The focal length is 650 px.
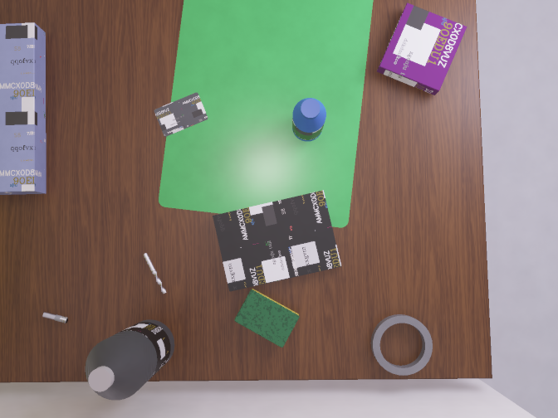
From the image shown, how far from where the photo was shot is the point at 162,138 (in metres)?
1.16

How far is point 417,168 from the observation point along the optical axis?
3.775 feet

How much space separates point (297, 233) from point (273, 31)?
367mm

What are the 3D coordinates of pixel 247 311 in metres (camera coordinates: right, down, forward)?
(-0.055, 0.176, 1.108)

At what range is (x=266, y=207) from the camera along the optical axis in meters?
1.13

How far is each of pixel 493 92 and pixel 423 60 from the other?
0.77 m

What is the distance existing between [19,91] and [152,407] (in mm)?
589

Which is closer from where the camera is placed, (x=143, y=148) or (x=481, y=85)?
(x=143, y=148)

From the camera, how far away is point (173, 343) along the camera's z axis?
1.12 m

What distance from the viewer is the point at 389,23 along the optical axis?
1167mm

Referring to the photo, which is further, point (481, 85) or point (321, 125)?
point (481, 85)

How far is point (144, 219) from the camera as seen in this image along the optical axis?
1150mm

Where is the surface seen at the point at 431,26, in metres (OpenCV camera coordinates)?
(0.263, -0.315, 1.131)

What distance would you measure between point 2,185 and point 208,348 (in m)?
0.46

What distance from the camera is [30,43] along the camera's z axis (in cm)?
111.6

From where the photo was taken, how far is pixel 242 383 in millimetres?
1222

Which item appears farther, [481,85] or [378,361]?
[481,85]

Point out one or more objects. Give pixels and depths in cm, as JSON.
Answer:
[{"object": "card", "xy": [180, 114], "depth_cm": 115.9}, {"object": "sponge", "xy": [266, 318], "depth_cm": 110.7}, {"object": "book", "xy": [276, 240], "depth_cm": 112.7}]
